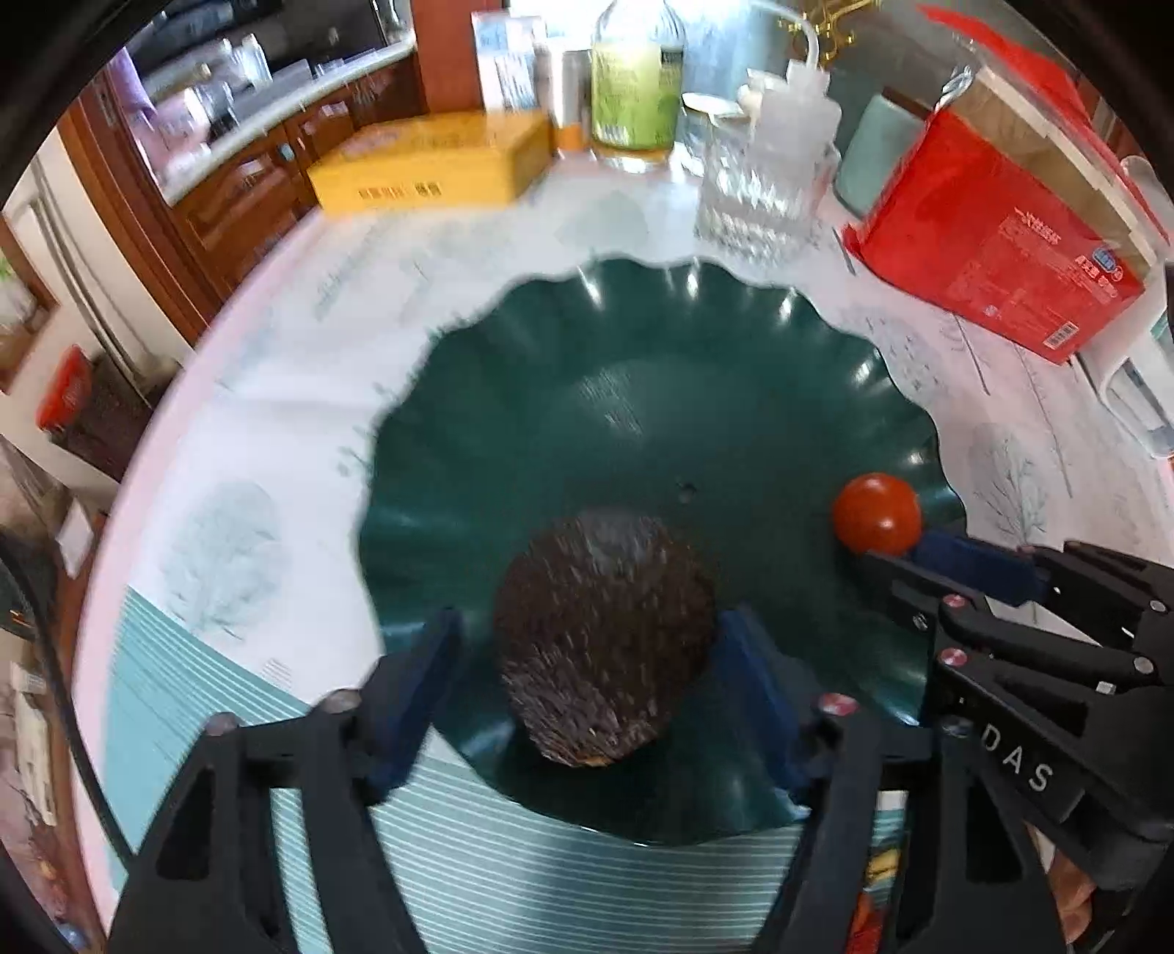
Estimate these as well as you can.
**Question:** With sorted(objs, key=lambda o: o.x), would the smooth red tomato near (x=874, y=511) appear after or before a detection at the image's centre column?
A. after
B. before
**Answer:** A.

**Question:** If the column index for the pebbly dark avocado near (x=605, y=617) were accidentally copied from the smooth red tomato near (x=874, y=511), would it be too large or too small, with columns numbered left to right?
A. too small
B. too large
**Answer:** B.

